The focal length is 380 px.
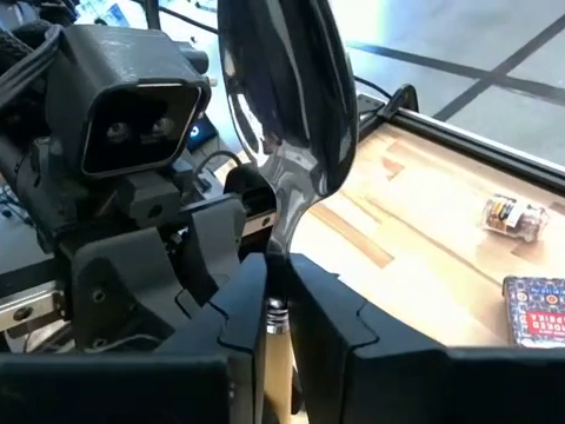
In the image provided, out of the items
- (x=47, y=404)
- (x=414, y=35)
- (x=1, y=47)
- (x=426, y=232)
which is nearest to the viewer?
(x=47, y=404)

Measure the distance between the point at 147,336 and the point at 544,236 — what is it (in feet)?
1.534

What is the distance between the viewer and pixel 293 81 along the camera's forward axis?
88 millimetres

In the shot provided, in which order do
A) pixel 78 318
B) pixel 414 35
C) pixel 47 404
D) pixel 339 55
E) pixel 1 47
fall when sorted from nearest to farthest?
pixel 47 404
pixel 339 55
pixel 78 318
pixel 1 47
pixel 414 35

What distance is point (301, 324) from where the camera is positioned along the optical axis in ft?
0.305

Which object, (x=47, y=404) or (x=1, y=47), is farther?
(x=1, y=47)

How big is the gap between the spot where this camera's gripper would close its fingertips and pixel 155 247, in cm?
4.9

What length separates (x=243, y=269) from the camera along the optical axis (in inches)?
3.72

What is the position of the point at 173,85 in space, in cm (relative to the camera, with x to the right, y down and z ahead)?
(-3.8, -4.4, 13.1)

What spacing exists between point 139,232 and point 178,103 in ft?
0.163

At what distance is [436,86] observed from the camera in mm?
2104

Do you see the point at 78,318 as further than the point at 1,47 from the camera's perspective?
No

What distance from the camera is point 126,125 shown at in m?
0.130

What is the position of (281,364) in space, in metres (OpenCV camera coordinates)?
(0.000, 0.043, 0.108)

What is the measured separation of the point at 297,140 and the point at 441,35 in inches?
106.49

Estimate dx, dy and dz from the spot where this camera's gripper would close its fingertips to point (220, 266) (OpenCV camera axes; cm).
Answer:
(-2.4, 0.3, 3.6)

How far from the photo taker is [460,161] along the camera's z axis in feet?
1.846

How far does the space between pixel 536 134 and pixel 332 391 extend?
1.922 m

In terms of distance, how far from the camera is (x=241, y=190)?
0.625 feet

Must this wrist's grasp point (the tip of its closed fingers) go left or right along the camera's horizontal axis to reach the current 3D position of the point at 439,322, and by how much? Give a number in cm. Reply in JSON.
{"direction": "right", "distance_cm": 16.8}

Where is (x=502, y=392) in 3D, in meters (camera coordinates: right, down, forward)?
(0.021, 0.017, 0.038)

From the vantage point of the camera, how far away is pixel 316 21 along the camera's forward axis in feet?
0.264

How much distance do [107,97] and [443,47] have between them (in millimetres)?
2581

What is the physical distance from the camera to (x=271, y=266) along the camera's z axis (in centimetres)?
10.1

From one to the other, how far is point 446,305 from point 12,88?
17.34 inches

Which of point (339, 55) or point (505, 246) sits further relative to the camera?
point (505, 246)

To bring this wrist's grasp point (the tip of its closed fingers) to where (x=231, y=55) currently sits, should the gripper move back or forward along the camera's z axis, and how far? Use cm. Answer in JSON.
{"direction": "back", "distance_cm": 1.8}
